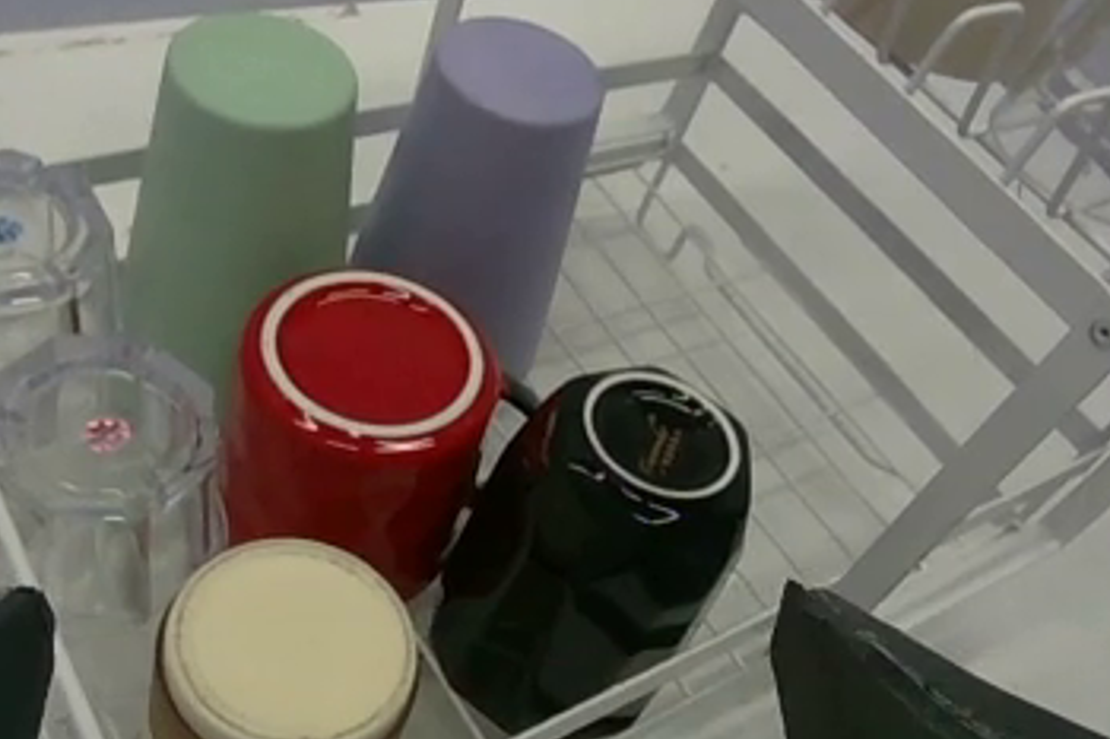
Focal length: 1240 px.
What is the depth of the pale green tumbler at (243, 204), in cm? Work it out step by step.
True size ≈ 6.8 cm
Edge pixels: (139, 186), (345, 223)
Size in the image = √((345 - 139)² + (223 - 186)²) = 209 px
Depth = focal length · true size / size in the image = 1240 · 6.8 / 209 = 40.3 cm
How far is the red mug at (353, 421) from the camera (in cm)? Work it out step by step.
True size ≈ 7.6 cm
Edge pixels: (237, 384), (478, 462)
Size in the image = √((478 - 237)² + (462 - 384)²) = 253 px
Depth = focal length · true size / size in the image = 1240 · 7.6 / 253 = 37.2 cm
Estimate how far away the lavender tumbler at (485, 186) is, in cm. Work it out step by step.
True size ≈ 6.6 cm
Edge pixels: (396, 157), (573, 216)
Size in the image = √((573 - 396)² + (216 - 157)²) = 187 px
Depth = focal length · true size / size in the image = 1240 · 6.6 / 187 = 43.8 cm
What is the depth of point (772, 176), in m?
0.726
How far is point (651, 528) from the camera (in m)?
0.335
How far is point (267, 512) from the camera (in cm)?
38.6
